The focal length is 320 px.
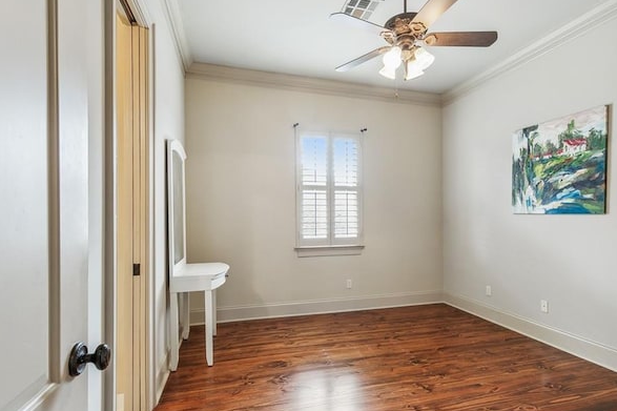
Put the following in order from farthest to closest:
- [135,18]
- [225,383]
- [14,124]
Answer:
[225,383]
[135,18]
[14,124]

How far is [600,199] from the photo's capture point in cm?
252

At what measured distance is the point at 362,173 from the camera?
411 centimetres

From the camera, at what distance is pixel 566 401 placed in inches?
80.8

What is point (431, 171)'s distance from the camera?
4406 millimetres

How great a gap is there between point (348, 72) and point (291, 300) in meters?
2.80

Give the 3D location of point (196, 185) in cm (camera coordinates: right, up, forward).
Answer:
(-126, 22, 359)

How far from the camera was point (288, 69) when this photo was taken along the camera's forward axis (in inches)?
146

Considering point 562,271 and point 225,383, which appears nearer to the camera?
point 225,383

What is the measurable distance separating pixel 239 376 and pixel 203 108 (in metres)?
2.78

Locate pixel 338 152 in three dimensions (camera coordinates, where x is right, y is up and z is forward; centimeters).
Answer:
(39, 67, 403)

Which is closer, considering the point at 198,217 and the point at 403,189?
the point at 198,217

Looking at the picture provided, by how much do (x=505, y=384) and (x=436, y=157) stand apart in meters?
2.97

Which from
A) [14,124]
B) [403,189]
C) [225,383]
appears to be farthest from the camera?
[403,189]

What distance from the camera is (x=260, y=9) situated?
265 centimetres

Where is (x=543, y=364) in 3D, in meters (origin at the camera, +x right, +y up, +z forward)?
(1.96, -1.32, 2.55)

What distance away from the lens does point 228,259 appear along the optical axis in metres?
3.66

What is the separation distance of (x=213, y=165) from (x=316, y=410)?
267 cm

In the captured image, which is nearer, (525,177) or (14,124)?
(14,124)

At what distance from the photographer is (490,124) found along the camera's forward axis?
3634 mm

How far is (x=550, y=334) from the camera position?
9.58 feet

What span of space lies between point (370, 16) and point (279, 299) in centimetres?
307

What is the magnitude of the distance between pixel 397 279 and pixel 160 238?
3082mm
